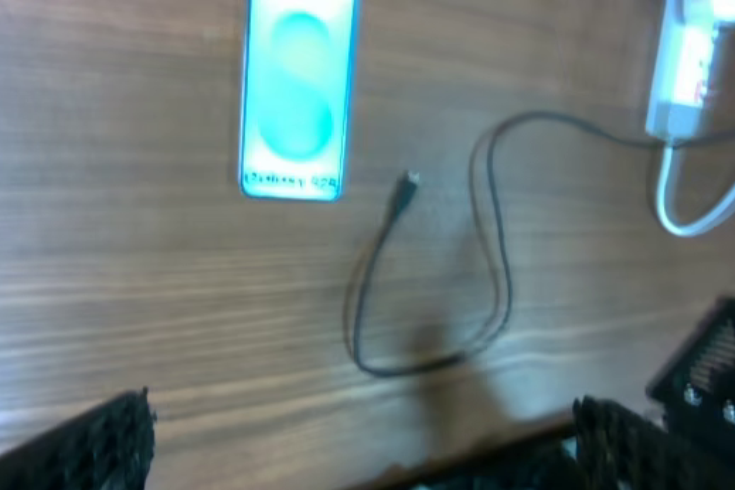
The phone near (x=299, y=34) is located 272 mm from the end effector's fingertips.
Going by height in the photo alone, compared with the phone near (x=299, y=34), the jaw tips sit lower.
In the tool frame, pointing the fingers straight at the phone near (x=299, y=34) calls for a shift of 49 mm to the left and 71 mm up.
